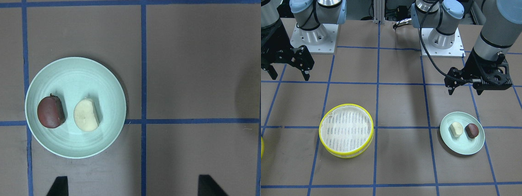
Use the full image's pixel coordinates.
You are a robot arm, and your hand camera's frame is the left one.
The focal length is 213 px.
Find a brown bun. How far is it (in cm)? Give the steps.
Location: (50, 112)
Opposite edges: (46, 97), (54, 128)
Span in pixels = √((54 − 46)² + (128 − 97)²) = 32 px
Real span ≈ 6.2 cm
Distance from the camera = focal length × real span ÷ span in pixels = 213 × 6.2 ÷ 32 = 41.3 cm
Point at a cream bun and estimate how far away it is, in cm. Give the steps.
Location: (86, 114)
Opposite edges: (81, 99), (88, 131)
Span in pixels = √((88 − 81)² + (131 − 99)²) = 33 px
Real span ≈ 6.1 cm
Distance from the camera = focal length × real span ÷ span in pixels = 213 × 6.1 ÷ 33 = 39.4 cm
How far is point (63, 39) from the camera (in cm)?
43.6
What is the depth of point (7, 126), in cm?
45.0
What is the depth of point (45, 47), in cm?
43.8
